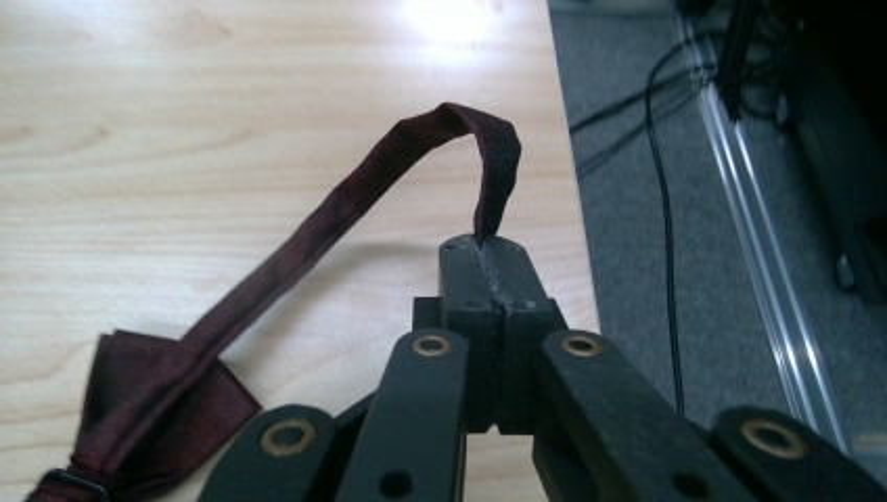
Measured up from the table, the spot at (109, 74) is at 0 millimetres.
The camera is 178 millimetres above the table.
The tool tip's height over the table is 73 millimetres.
